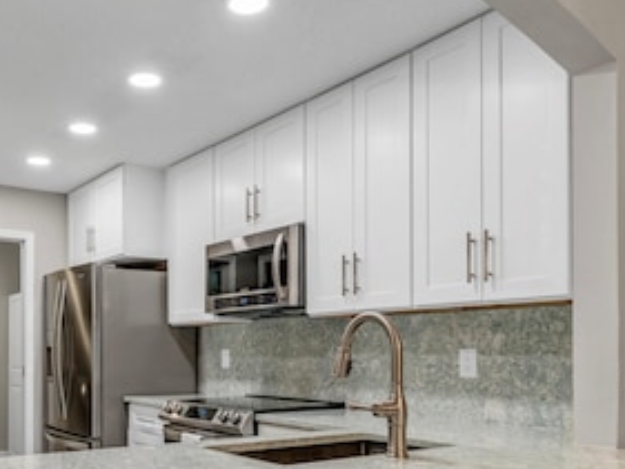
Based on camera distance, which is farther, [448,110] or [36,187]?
[36,187]

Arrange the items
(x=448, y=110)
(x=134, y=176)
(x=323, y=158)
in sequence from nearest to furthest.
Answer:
(x=448, y=110) < (x=323, y=158) < (x=134, y=176)

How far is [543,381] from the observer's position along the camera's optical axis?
9.27 ft

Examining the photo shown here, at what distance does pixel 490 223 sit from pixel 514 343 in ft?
1.84

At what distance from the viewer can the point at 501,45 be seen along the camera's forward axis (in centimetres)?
276

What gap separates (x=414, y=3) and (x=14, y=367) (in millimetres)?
4662

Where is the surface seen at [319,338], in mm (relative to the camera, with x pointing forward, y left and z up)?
(3831, -21, -577)

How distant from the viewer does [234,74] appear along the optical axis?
10.5ft

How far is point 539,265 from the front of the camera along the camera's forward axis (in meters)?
2.52

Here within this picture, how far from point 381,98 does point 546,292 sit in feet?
3.73

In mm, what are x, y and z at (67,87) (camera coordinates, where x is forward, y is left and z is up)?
(3181, 1133, 673)

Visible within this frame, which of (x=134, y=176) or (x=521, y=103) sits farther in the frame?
(x=134, y=176)

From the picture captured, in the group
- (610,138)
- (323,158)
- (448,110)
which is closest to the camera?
(610,138)

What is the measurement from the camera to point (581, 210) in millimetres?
2368

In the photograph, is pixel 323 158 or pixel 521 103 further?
pixel 323 158

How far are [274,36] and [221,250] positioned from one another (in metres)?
1.34

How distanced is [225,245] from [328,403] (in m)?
1.01

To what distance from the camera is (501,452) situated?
6.68 feet

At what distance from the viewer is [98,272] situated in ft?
13.8

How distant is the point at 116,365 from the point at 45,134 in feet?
4.76

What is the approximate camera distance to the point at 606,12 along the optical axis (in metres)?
2.35

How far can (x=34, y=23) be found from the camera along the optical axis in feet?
8.45

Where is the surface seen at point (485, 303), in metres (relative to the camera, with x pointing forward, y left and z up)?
(2.67, -0.60, -0.26)
